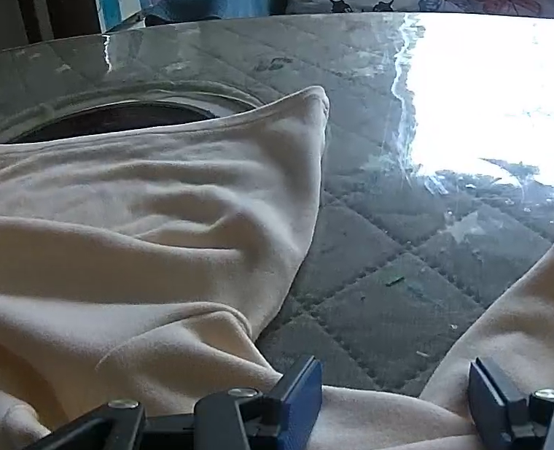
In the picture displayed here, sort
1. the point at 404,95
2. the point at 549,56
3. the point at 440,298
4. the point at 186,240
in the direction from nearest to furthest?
the point at 440,298
the point at 186,240
the point at 404,95
the point at 549,56

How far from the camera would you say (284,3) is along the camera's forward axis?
165.5 cm

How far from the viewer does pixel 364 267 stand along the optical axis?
23.1cm

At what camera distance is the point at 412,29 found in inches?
19.32

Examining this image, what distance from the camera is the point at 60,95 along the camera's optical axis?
47.8 centimetres

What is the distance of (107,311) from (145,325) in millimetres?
21

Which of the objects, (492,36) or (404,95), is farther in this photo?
(492,36)

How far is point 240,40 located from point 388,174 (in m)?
0.30

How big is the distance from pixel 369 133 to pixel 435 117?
4.7cm

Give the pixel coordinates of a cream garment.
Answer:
(102, 229)

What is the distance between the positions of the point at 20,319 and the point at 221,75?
314 mm

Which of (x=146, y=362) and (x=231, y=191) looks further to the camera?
(x=231, y=191)

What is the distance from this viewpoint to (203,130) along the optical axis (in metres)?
0.36

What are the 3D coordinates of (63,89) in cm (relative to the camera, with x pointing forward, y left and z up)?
(49.0, 21.3, 12.9)

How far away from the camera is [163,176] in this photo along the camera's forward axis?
0.32 meters

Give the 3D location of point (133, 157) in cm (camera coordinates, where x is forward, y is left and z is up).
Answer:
(34.6, 9.5, 4.3)

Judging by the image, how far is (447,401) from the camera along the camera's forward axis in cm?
13.8

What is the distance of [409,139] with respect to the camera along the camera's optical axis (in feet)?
1.03
